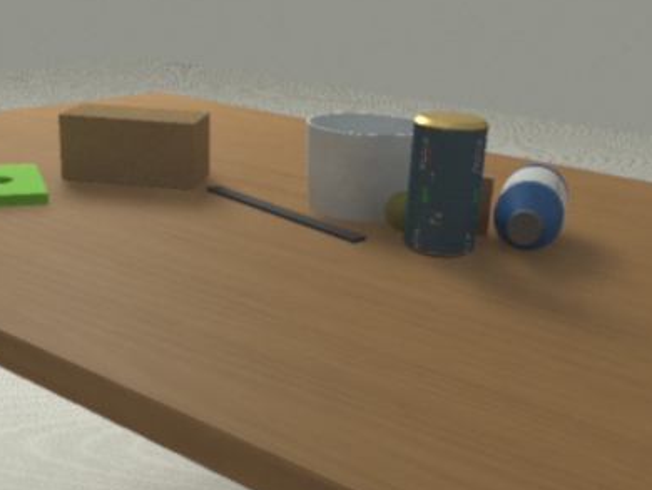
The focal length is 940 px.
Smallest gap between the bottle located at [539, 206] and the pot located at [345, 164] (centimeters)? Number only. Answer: 8.2
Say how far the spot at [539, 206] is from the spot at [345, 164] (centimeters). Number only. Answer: 19.5
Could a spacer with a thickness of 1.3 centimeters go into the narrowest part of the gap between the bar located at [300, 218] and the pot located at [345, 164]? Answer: Yes.
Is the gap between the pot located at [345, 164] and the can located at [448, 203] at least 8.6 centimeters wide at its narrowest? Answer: No.
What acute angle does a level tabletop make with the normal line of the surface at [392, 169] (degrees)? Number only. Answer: 3
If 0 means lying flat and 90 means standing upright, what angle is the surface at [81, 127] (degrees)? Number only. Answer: 90
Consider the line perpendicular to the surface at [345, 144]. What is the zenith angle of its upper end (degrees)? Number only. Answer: 89
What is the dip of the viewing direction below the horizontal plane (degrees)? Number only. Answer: 17
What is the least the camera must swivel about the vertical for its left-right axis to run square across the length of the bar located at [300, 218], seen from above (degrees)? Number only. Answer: 44
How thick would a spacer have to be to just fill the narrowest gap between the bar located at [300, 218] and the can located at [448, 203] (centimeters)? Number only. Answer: 3.5
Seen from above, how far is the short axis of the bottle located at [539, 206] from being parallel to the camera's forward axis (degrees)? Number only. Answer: 74
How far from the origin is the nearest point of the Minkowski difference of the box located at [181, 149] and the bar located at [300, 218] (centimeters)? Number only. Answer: 1.5
